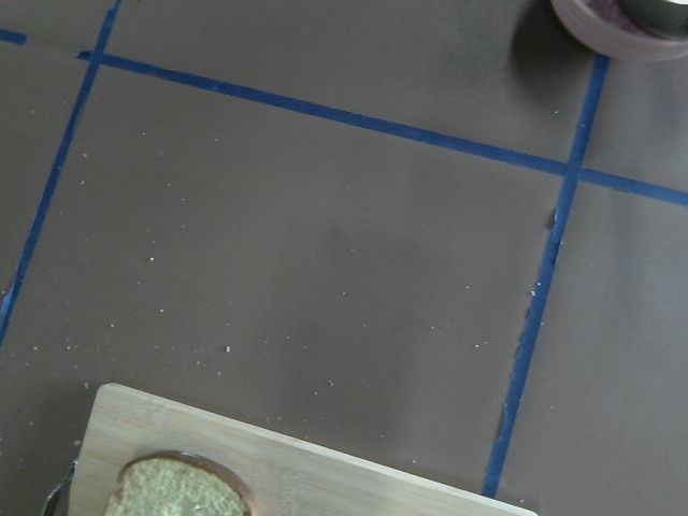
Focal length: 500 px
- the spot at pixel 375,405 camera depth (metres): 0.369
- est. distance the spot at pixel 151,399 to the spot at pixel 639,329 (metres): 0.361
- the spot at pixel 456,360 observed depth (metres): 0.365
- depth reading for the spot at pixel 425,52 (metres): 0.393
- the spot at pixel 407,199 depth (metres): 0.383
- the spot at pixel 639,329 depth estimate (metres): 0.351
